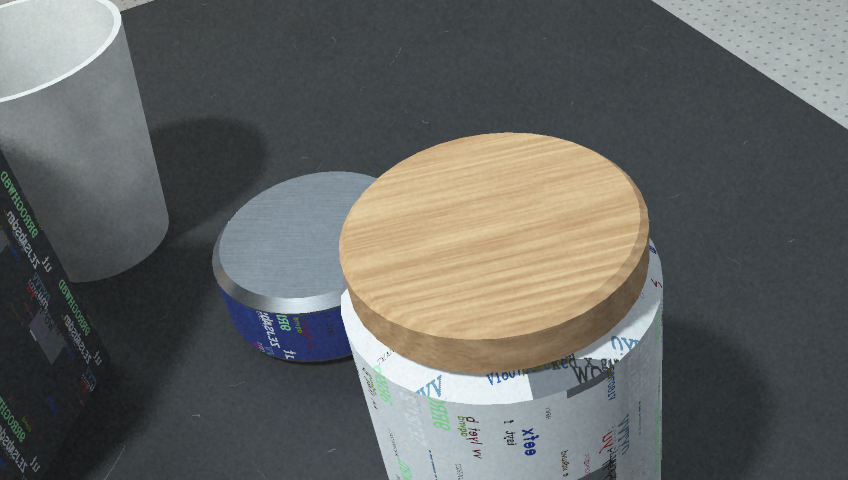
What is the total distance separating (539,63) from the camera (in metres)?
0.534

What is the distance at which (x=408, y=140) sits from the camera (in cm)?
49.8

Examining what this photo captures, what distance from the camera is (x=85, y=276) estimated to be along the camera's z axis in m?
0.450

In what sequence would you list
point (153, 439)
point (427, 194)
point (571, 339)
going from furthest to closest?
point (153, 439) → point (427, 194) → point (571, 339)

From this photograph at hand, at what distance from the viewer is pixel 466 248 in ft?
0.773

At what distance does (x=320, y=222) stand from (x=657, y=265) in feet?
0.605

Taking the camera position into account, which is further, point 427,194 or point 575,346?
point 427,194

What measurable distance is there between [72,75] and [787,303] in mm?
287

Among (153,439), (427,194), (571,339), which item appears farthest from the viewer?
(153,439)

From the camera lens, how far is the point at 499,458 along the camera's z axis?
238 mm

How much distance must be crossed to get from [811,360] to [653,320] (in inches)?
5.87

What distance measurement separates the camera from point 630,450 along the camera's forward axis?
0.255 m

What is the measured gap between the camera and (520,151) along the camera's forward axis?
0.856 feet

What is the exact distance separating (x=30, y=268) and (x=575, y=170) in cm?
21.1

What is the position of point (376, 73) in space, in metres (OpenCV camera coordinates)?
(-0.026, -0.092, 0.551)

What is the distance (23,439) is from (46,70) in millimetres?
181

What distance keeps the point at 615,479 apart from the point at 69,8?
0.321 m

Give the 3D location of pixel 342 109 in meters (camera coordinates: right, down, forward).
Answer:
(-0.043, -0.069, 0.529)

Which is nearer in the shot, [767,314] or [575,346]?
[575,346]

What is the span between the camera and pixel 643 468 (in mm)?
267

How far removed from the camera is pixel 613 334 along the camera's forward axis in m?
0.230

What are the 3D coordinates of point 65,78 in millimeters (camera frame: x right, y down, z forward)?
(-137, -62, 381)
